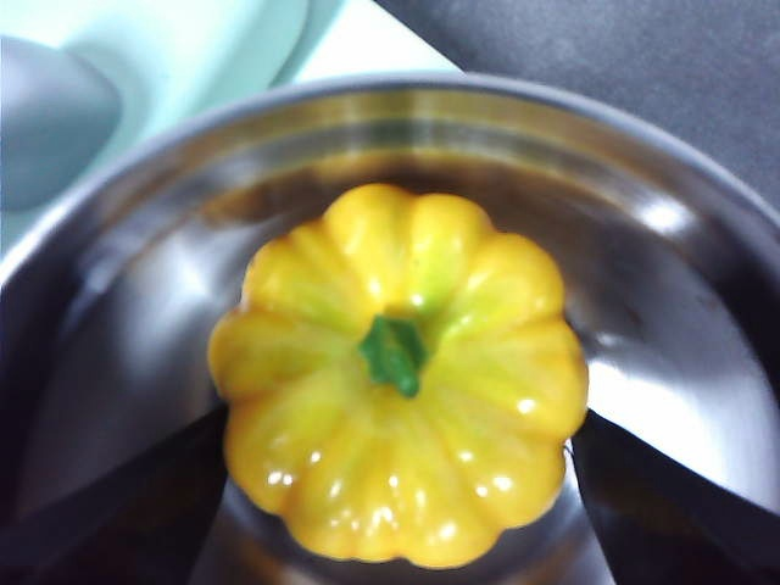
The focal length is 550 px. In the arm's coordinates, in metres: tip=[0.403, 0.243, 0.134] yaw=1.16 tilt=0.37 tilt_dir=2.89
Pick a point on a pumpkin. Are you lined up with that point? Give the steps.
Pumpkin: pixel (396, 379)
Going straight down, the gripper lands at: (404, 422)
Gap right in the image ~ 0.000 m
Gap up in the image ~ 0.015 m
Image right, in the arm's axes = (cos(yaw), sin(yaw)) = (cos(1.16), sin(1.16)) = (0.399, 0.917)
Image up, in the arm's axes = (-sin(yaw), cos(yaw)) = (-0.917, 0.399)
Move = gap right * image right + gap up * image up = 0.000 * (0.399, 0.917) + 0.015 * (-0.917, 0.399) = (-0.014, 0.006) m
Goal = tip + move = (0.403, 0.243) + (-0.014, 0.006) = (0.389, 0.249) m
Length of the move = sqrt((-0.014)**2 + 0.006**2) = 0.015 m
Lined up (within 0.02 m)? 0.015 < 0.02, so yes
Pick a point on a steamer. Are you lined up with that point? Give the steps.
Steamer: pixel (683, 367)
Going straight down, the gripper lands at: (404, 422)
Gap right in the image ~ 0.073 m
Gap up in the image ~ 0.010 m
Image right, in the arm's axes = (cos(yaw), sin(yaw)) = (cos(1.16), sin(1.16)) = (0.399, 0.917)
Image up, in the arm's axes = (-sin(yaw), cos(yaw)) = (-0.917, 0.399)
Move = gap right * image right + gap up * image up = 0.073 * (0.399, 0.917) + 0.010 * (-0.917, 0.399) = (0.020, 0.071) m
Goal = tip + move = (0.403, 0.243) + (0.020, 0.071) = (0.423, 0.314) m
Length of the move = sqrt(0.020**2 + 0.071**2) = 0.074 m
Lined up (within 0.02 m)? 0.074 >= 0.02, so no
